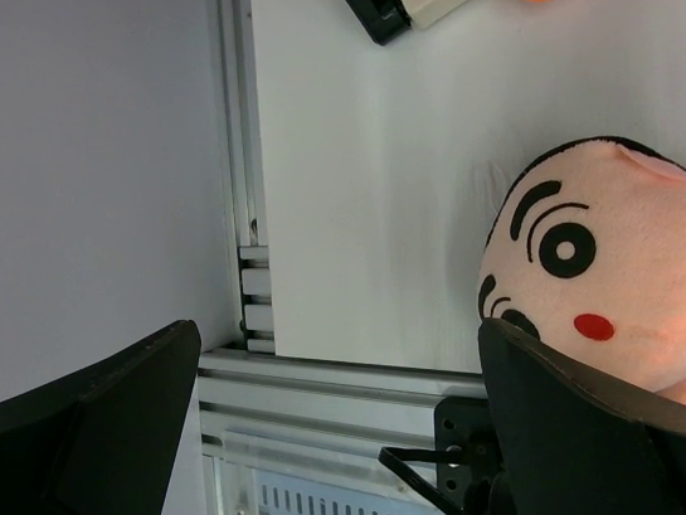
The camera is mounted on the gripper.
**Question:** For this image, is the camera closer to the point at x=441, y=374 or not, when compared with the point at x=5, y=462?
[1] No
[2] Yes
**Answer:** 1

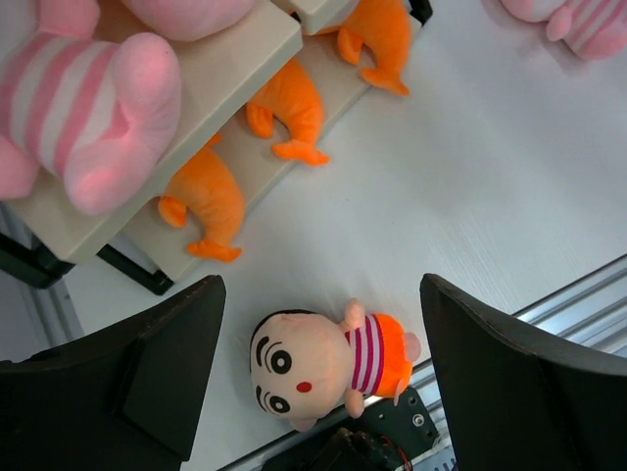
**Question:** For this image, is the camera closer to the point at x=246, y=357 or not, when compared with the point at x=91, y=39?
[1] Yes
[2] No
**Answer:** 2

